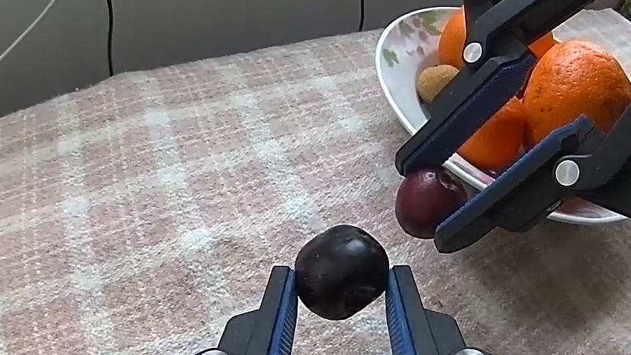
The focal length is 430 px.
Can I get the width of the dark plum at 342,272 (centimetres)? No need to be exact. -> 3 cm
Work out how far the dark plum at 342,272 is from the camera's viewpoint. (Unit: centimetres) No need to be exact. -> 11 cm
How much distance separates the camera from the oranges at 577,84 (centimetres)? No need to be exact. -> 17 cm
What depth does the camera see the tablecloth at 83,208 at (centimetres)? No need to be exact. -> 17 cm
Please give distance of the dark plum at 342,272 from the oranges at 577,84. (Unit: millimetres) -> 137 mm
